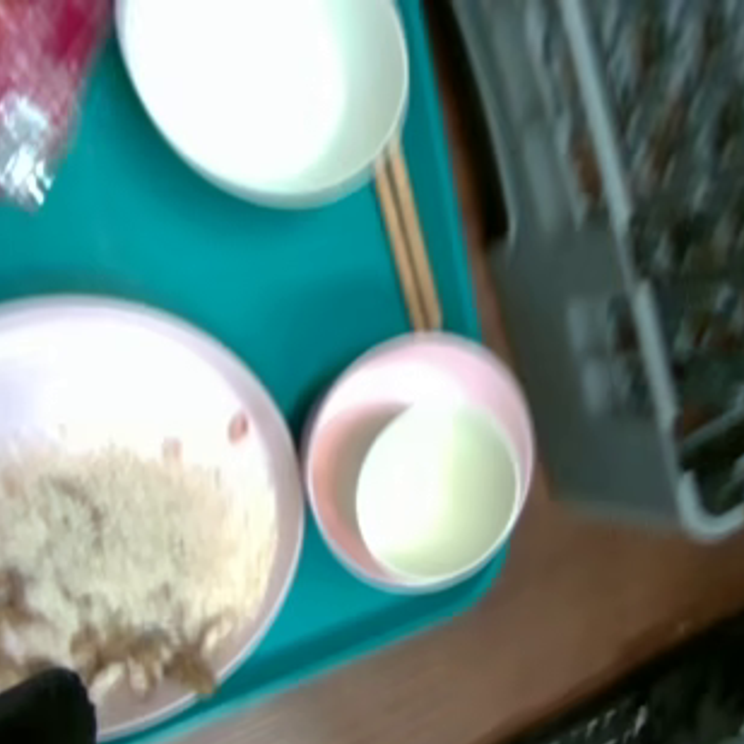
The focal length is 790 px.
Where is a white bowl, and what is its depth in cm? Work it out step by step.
Pixel: (268, 75)
Edge pixels: (143, 103), (405, 103)
Size in the image = 405 − 143 = 262 px
Real size ≈ 10.8 cm
Distance = focal length × real size / size in the image = 790 × 10.8 / 262 = 32.6 cm
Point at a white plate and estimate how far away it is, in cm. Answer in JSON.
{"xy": [71, 372], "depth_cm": 32.4}
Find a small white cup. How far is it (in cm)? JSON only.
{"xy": [439, 482], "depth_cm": 35.4}
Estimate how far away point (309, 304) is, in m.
0.377
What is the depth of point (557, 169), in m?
0.360
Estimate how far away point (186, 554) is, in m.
0.351
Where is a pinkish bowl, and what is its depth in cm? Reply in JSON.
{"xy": [422, 369], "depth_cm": 36.4}
